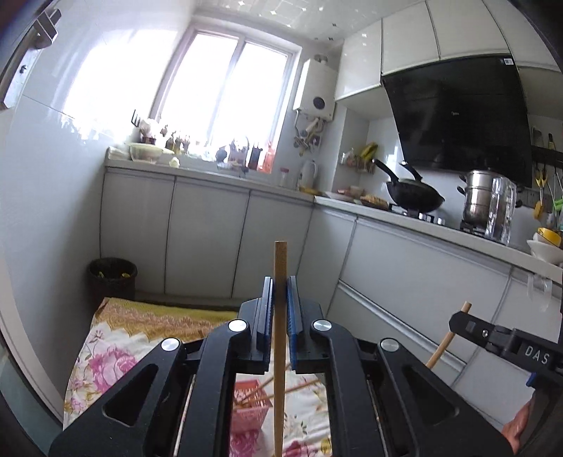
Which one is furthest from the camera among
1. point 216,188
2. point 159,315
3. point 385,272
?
point 216,188

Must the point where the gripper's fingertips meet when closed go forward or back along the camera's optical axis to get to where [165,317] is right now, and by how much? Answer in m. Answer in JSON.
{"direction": "forward", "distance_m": 0.432}

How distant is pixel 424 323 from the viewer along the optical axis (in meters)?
0.574

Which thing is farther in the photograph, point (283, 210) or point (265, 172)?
point (265, 172)

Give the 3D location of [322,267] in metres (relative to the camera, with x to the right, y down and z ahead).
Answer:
(0.225, 0.207, 1.159)

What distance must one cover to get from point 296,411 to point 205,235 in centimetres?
93.4

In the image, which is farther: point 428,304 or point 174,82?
point 174,82

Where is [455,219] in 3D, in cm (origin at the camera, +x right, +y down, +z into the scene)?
(97.7, -5.6, 93.2)

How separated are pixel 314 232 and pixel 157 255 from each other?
0.897 m

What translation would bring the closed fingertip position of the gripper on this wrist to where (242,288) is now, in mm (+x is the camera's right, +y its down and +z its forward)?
(-236, 316, 1130)

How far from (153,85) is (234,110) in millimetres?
728

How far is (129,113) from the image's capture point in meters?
0.897

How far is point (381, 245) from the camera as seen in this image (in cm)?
81.9

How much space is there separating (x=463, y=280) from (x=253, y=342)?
709mm

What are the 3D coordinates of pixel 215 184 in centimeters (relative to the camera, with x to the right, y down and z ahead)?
(-33.7, -23.3, 105.2)

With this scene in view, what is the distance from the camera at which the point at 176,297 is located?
109.8 centimetres

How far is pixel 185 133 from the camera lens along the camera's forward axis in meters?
1.452

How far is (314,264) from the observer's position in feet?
4.032

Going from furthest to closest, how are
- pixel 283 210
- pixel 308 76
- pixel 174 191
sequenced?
pixel 308 76 → pixel 283 210 → pixel 174 191

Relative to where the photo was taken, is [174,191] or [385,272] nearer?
[385,272]

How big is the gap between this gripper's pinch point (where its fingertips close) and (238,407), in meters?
0.330

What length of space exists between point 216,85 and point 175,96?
35.9 centimetres

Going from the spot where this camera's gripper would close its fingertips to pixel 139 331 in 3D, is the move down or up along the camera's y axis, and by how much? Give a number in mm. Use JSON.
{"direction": "down", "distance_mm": 246}

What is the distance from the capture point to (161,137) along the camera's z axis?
4.402 ft

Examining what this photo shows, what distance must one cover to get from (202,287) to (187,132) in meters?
1.190

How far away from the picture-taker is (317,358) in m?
0.066

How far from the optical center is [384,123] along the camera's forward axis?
1.467 m
